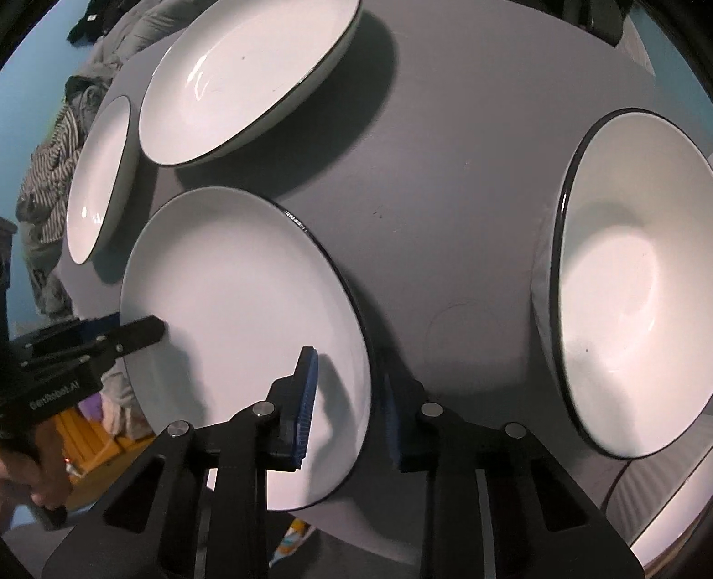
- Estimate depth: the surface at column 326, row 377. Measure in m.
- 0.126 metres
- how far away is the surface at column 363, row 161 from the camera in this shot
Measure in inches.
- 4.8 inches
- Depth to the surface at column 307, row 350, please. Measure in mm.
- 114 millimetres
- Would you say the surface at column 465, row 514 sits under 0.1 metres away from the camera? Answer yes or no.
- yes
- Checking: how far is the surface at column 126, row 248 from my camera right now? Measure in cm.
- 18.7 centimetres
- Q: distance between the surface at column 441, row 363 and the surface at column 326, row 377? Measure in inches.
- 2.1 inches
